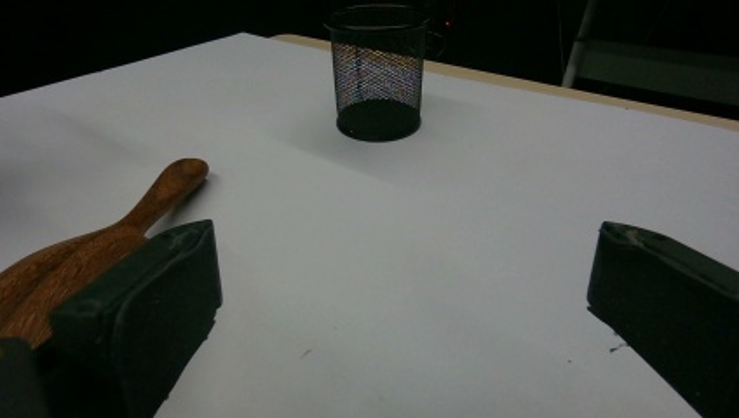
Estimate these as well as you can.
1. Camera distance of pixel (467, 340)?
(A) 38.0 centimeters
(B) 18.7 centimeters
(B)
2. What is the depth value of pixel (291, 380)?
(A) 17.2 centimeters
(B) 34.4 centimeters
(A)
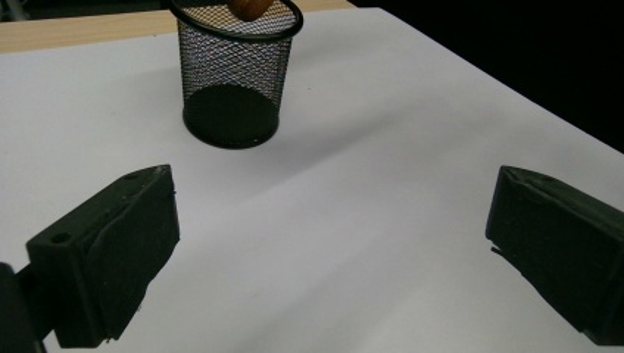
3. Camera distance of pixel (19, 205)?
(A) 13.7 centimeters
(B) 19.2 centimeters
(B)
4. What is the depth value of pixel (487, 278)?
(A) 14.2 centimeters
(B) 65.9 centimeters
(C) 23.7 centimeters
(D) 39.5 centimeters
(C)
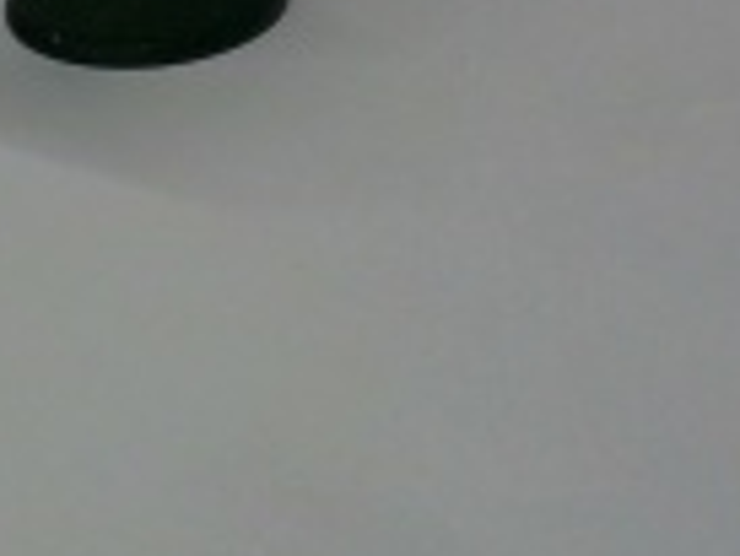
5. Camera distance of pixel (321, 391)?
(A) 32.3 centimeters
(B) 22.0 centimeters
(B)
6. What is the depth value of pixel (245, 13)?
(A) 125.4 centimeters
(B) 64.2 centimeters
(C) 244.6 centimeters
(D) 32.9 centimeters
(D)
